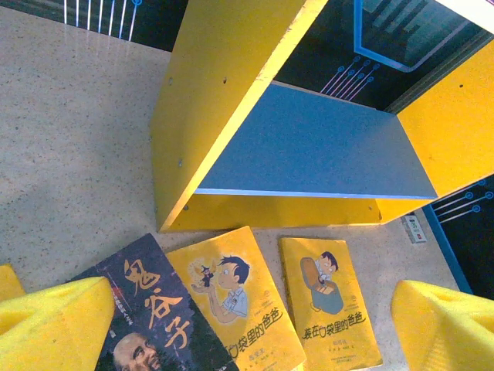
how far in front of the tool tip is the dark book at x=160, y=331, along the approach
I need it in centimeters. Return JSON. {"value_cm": 16.9}
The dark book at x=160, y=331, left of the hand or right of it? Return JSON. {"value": "left"}
